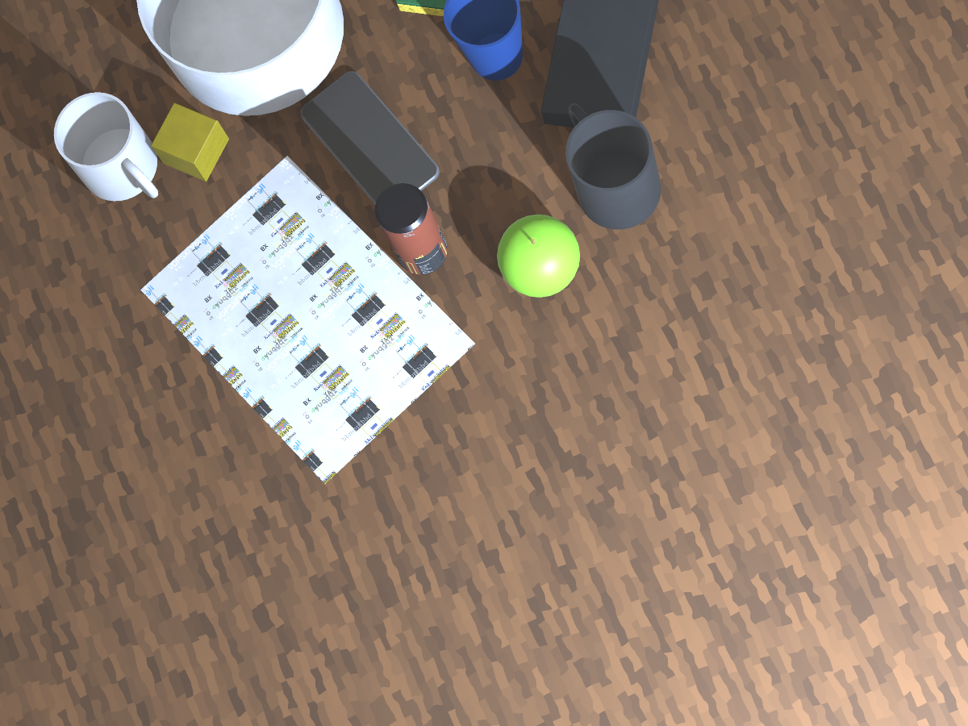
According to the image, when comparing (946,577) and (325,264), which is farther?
(325,264)

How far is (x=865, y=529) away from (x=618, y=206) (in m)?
0.405

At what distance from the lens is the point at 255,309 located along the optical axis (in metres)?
2.705

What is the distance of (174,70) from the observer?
2.721 metres

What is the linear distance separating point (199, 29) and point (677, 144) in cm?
53.7

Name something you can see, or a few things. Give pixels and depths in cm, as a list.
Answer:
- block (189, 142): 271.3 cm
- mug (612, 168): 268.9 cm

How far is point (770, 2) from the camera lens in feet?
8.932

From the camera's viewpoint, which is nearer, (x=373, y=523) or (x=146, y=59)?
(x=373, y=523)

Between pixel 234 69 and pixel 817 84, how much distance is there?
2.037 feet

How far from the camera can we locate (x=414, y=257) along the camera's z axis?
263.4cm

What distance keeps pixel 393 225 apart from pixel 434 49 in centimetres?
28.2

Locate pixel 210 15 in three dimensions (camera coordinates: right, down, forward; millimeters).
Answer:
(-296, -375, 2809)

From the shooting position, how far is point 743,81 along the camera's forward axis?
2.701 m

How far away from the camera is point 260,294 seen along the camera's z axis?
8.887 ft

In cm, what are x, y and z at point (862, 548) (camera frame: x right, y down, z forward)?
(37.0, 18.2, 253.8)

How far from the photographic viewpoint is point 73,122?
2724 millimetres

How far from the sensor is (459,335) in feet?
8.738
